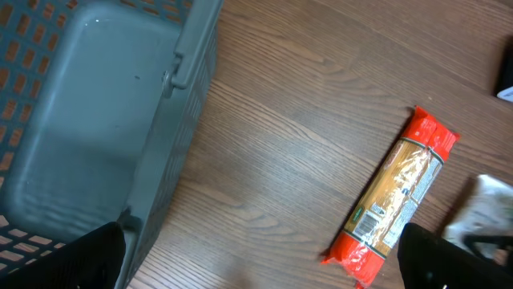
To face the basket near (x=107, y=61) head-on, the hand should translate 24.0 centimeters to the left and 1.1 centimeters up.
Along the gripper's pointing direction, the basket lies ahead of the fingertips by 35.9 centimeters.
